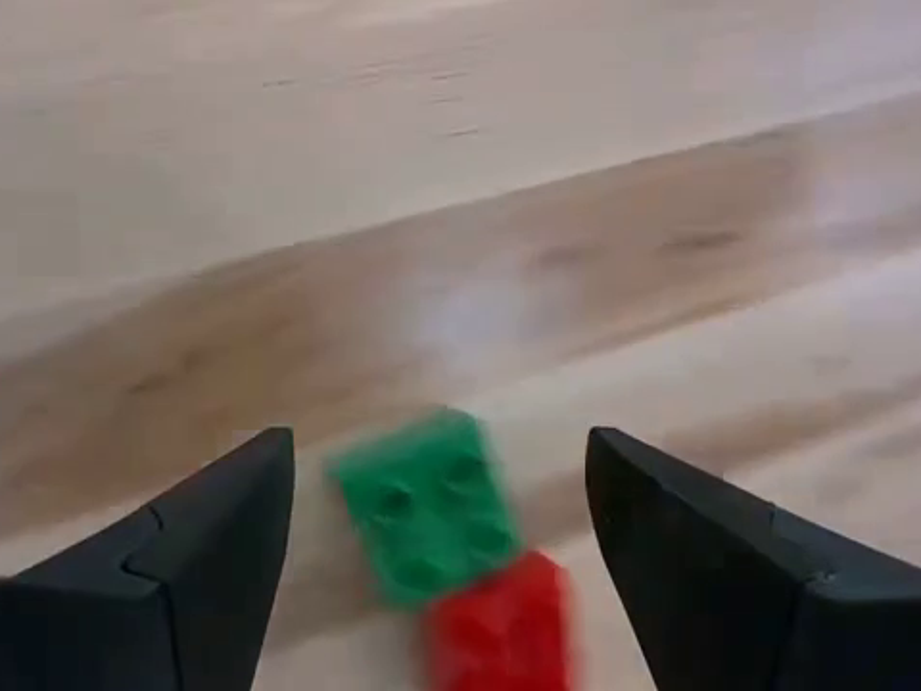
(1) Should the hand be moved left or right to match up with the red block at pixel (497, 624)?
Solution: Right
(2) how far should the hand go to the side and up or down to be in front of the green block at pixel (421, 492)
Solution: Left: 0.2 in / down: 0.5 in
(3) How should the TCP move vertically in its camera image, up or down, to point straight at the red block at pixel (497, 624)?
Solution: Down
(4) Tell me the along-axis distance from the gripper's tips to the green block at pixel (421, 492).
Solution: 0.3 in
